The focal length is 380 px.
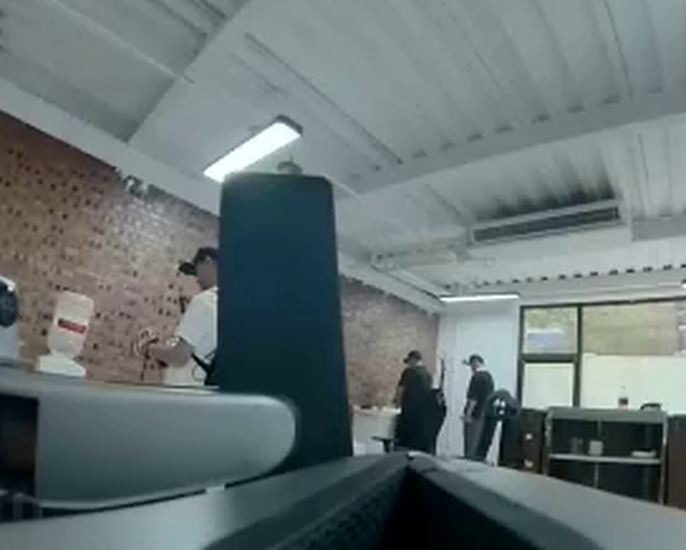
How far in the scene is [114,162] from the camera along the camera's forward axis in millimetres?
3152

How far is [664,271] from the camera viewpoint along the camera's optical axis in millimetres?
3883

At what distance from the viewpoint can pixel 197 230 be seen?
363.7 centimetres

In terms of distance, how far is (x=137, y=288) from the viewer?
323.1cm

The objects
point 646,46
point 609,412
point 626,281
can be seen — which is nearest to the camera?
point 646,46

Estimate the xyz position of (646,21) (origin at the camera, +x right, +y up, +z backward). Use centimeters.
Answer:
(148.8, 129.8, -132.0)

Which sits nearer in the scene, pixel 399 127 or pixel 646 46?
pixel 646 46

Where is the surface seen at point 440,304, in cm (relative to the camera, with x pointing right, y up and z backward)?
(148.9, -45.5, -573.0)

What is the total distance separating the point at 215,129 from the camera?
301.6 centimetres

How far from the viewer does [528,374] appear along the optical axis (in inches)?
191.48

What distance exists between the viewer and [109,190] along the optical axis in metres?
3.127

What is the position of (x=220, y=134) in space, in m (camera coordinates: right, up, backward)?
(-1.041, 1.155, -3.066)

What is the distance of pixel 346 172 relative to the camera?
3.412 metres

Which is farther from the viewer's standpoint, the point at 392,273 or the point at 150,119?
the point at 392,273

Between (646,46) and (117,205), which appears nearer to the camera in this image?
(646,46)

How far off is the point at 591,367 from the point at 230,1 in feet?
18.414

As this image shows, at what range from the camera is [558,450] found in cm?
208.1

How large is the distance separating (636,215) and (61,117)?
532.9 centimetres

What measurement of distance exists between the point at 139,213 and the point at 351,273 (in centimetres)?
265.2

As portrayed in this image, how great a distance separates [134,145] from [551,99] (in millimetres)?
3400

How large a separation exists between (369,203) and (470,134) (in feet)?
4.476

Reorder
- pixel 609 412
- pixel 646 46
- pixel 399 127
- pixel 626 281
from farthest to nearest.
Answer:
pixel 626 281 → pixel 399 127 → pixel 609 412 → pixel 646 46

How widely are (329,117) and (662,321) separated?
4.886 meters
